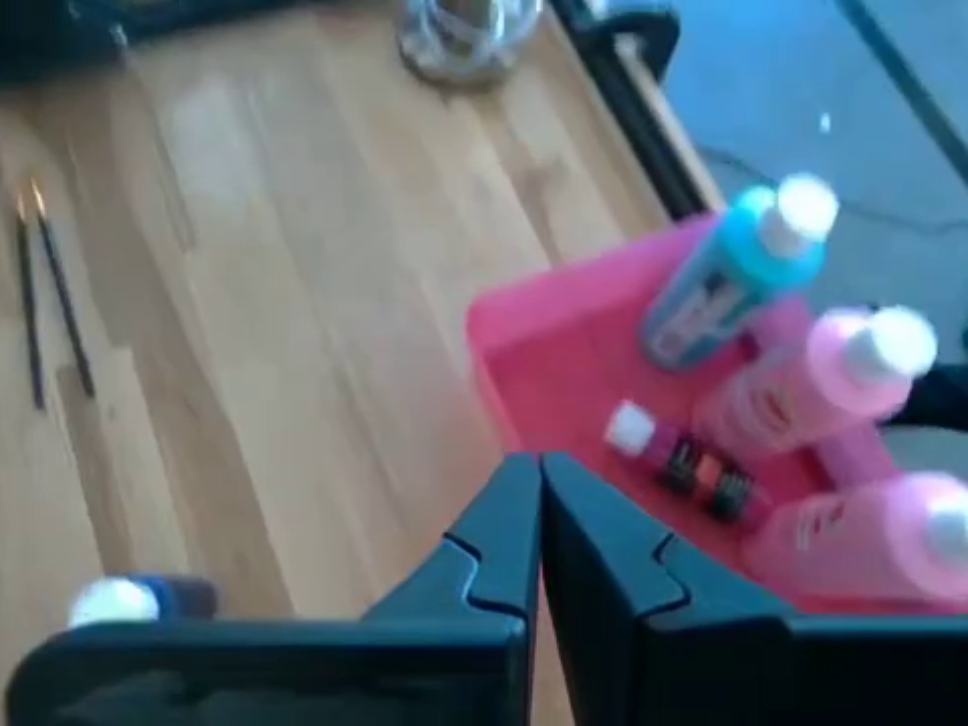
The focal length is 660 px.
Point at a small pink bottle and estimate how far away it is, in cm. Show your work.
Position in the image: (912, 537)
Edge pixels: (888, 482), (888, 597)
Size in pixels = 597 - 482 = 115 px
Actual size ≈ 4.9 cm
Depth = focal length * actual size / size in pixels = 660 * 4.9 / 115 = 28.1 cm
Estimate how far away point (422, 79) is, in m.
0.48
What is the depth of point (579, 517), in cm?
7.9
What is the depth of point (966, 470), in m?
1.34
